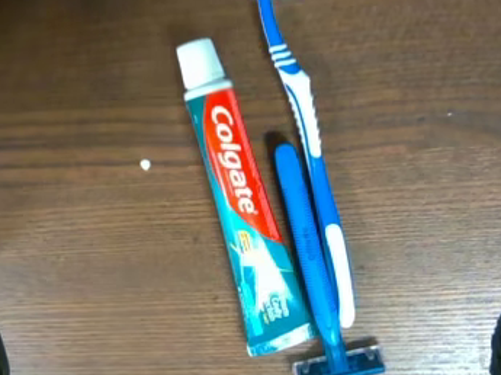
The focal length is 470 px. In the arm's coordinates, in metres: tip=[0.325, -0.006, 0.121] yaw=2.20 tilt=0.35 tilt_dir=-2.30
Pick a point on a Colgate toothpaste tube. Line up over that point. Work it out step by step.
Colgate toothpaste tube: pixel (238, 215)
Where the gripper would land: (252, 234)
Gap right in the picture ≈ -0.006 m
Gap up in the picture ≈ 0.009 m
Picture right, in the arm's axes = (cos(yaw), sin(yaw)) = (cos(2.20), sin(2.20)) = (-0.589, 0.808)
Picture up, in the arm's axes = (-sin(yaw), cos(yaw)) = (-0.808, -0.589)
Move = gap right × picture right + gap up × picture up = -0.006 × (-0.589, 0.808) + 0.009 × (-0.808, -0.589) = (-0.004, -0.010) m
New position = tip + move = (0.325, -0.006) + (-0.004, -0.010) = (0.321, -0.016) m
Distance to move = √((-0.004)² + (-0.010)²) = 0.011 m
Lined up already (within 0.02 m)? 0.011 < 0.02, so yes
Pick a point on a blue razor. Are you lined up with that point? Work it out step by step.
Blue razor: pixel (311, 281)
Where the gripper would land: (252, 234)
Gap right in the picture ≈ 0.026 m
Gap up in the picture ≈ -0.020 m
Picture right, in the arm's axes = (cos(yaw), sin(yaw)) = (cos(2.20), sin(2.20)) = (-0.589, 0.808)
Picture up, in the arm's axes = (-sin(yaw), cos(yaw)) = (-0.808, -0.589)
Move = gap right × picture right + gap up × picture up = 0.026 × (-0.589, 0.808) + (-0.020) × (-0.808, -0.589) = (0.001, 0.033) m
New position = tip + move = (0.325, -0.006) + (0.001, 0.033) = (0.326, 0.027) m
Distance to move = √(0.001² + 0.033²) = 0.033 m
Lined up (within 0.02 m)? 0.033 ≥ 0.02, so no
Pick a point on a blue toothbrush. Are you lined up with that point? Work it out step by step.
Blue toothbrush: pixel (301, 106)
Where the gripper would land: (252, 234)
Gap right in the picture ≈ 0.020 m
Gap up in the picture ≈ 0.057 m
Picture right, in the arm's axes = (cos(yaw), sin(yaw)) = (cos(2.20), sin(2.20)) = (-0.589, 0.808)
Picture up, in the arm's axes = (-sin(yaw), cos(yaw)) = (-0.808, -0.589)
Move = gap right × picture right + gap up × picture up = 0.020 × (-0.589, 0.808) + 0.057 × (-0.808, -0.589) = (-0.058, -0.017) m
New position = tip + move = (0.325, -0.006) + (-0.058, -0.017) = (0.267, -0.023) m
Distance to move = √((-0.058)² + (-0.017)²) = 0.060 m
Lined up (within 0.02 m)? 0.060 ≥ 0.02, so no
